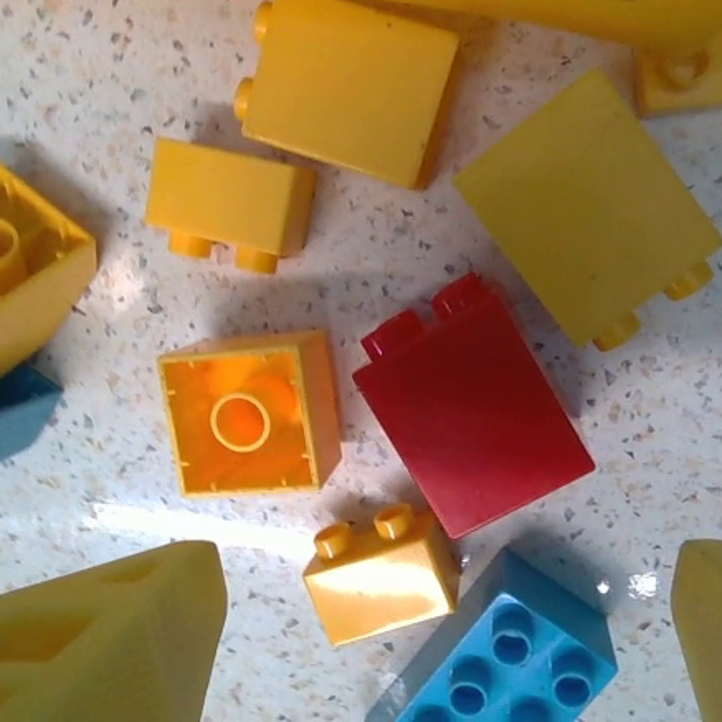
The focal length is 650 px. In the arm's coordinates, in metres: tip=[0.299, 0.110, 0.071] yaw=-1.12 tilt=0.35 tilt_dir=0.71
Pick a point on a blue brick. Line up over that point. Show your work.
Blue brick: pixel (501, 663)
Spot straight below the gripper: (461, 491)
Offset right in the picture ≈ 0.007 m
Offset up in the picture ≈ -0.042 m
Picture right, in the arm's axes = (cos(yaw), sin(yaw)) = (cos(-1.12), sin(-1.12)) = (0.436, -0.900)
Picture up, in the arm's axes = (-sin(yaw), cos(yaw)) = (0.900, 0.436)
Move = offset right × picture right + offset up × picture up = 0.007 × (0.436, -0.900) + (-0.042) × (0.900, 0.436) = (-0.035, -0.025) m
New position = tip + move = (0.299, 0.110) + (-0.035, -0.025) = (0.264, 0.085) m
Length of the move = √((-0.035)² + (-0.025)²) = 0.043 m
Lined up before moving (within 0.02 m)? 0.043 ≥ 0.02, so no
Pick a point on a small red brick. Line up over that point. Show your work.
Small red brick: pixel (473, 405)
Spot straight below the gripper: (461, 491)
Offset right in the picture ≈ 0.002 m
Offset up in the picture ≈ 0.017 m
Picture right, in the arm's axes = (cos(yaw), sin(yaw)) = (cos(-1.12), sin(-1.12)) = (0.436, -0.900)
Picture up, in the arm's axes = (-sin(yaw), cos(yaw)) = (0.900, 0.436)
Move = offset right × picture right + offset up × picture up = 0.002 × (0.436, -0.900) + 0.017 × (0.900, 0.436) = (0.016, 0.006) m
New position = tip + move = (0.299, 0.110) + (0.016, 0.006) = (0.315, 0.116) m
Length of the move = √(0.016² + 0.006²) = 0.017 m
Lined up before moving (within 0.02 m)? 0.017 < 0.02, so yes
